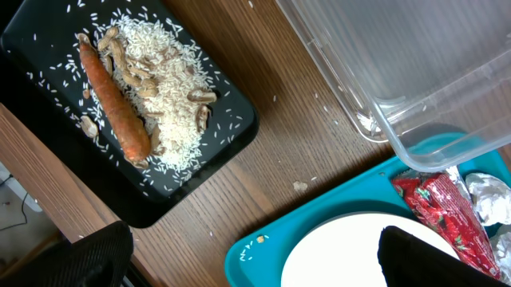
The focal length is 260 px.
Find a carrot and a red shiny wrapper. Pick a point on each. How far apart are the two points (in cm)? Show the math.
Carrot: pixel (126, 123), depth ≈ 25.2 cm
Red shiny wrapper: pixel (429, 194), depth ≈ 23.4 cm
Offset in the image plane ≈ 29.2 cm
Depth offset = 25.2 − 23.4 = 1.8 cm
Distance = √(offset in the image plane² + depth offset²) = √(29.2² + 1.8²) = 29.3 cm
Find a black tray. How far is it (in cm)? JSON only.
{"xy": [139, 202], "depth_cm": 29.8}
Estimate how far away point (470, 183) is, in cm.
23.9
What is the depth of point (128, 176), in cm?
30.1
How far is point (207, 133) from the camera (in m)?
0.274
